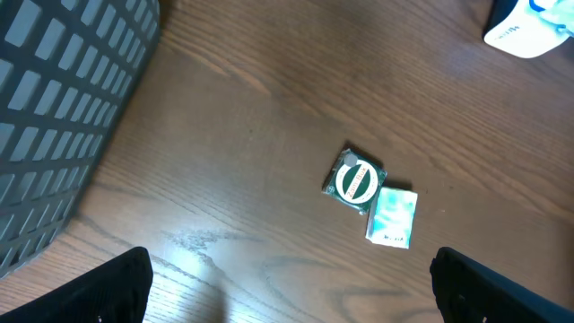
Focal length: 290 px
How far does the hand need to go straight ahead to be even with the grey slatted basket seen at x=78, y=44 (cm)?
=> about 15.6 cm
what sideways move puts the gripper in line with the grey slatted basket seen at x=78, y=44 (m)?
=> 0.154 m to the left
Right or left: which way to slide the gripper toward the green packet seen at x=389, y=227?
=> right
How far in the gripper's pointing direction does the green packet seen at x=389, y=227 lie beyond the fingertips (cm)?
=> about 23.1 cm
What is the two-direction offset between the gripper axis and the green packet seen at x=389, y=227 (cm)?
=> 13.0 cm to the right; 17.0 cm down
